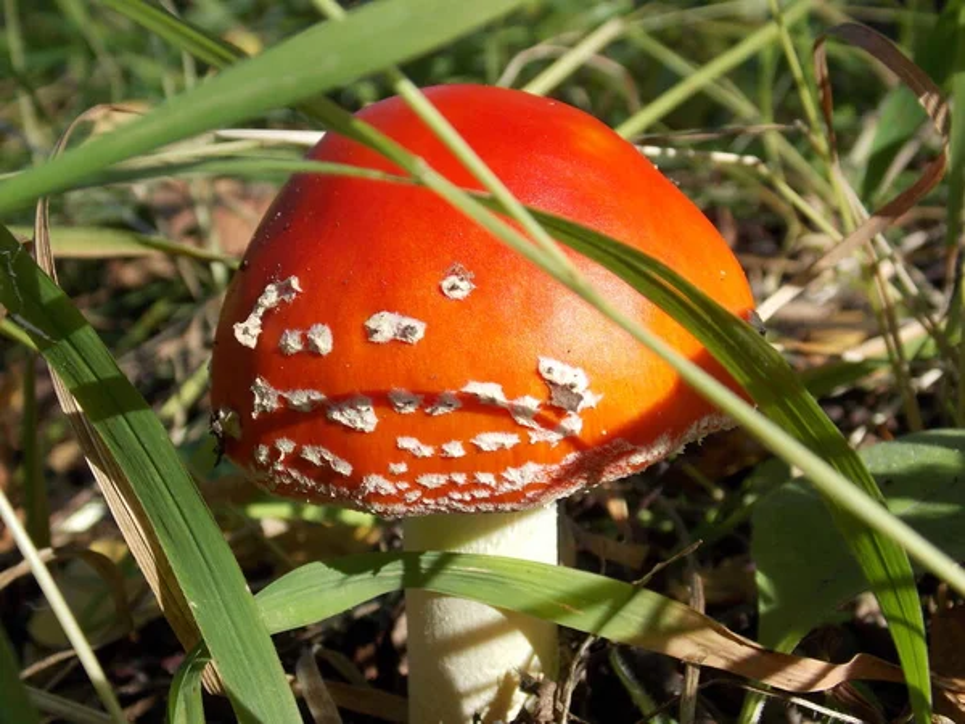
> Kindly provide the distance between the grass blade seen at 552,605 and the white spot on red cap seen at 264,306. I need it in millimetres.
64
> Kindly provide the distance between the red mushroom cap seen at 459,322 and the point at 259,460. I need it in millimetres.
40
> Kindly provide the distance between the point at 275,459 and the point at 381,248. I need it in millimetres.
37
> What distance separates the grass blade seen at 552,605 from the camera? I need it in millimetres.
235
> Distance of the red mushroom cap seen at 459,322 from the lens? I need it in millimetres.
227
